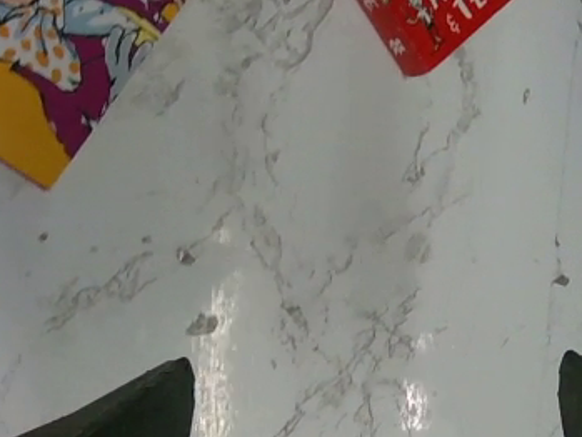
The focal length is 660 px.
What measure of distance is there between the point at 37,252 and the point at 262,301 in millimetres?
76

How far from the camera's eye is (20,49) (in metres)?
0.195

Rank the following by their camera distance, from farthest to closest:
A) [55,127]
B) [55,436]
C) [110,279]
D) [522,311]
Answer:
[522,311]
[110,279]
[55,127]
[55,436]

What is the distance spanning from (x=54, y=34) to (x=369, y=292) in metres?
0.140

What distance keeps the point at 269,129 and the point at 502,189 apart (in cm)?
11.1

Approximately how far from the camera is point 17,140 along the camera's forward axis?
19.7cm

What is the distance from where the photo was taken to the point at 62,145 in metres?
0.202

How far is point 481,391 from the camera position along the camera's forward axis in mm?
286

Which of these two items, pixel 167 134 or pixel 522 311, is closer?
pixel 167 134

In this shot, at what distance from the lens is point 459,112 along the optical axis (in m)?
0.272

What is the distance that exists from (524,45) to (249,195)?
0.464 ft

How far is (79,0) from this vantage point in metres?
0.199

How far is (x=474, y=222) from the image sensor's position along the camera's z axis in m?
0.279

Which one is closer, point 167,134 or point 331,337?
point 167,134

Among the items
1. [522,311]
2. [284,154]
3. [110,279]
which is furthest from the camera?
[522,311]

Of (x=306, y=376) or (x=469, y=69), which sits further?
(x=469, y=69)

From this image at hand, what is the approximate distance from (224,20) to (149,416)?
15.0 centimetres

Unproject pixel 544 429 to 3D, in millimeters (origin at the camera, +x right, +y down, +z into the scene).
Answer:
(126, 105, 304)

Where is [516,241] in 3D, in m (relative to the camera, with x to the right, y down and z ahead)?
(0.102, 0.010, 0.288)

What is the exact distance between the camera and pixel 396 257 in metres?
0.264

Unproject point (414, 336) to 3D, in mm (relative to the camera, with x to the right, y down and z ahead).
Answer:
(52, 50, 270)

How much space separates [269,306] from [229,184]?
1.84 inches

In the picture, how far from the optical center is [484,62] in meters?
0.275
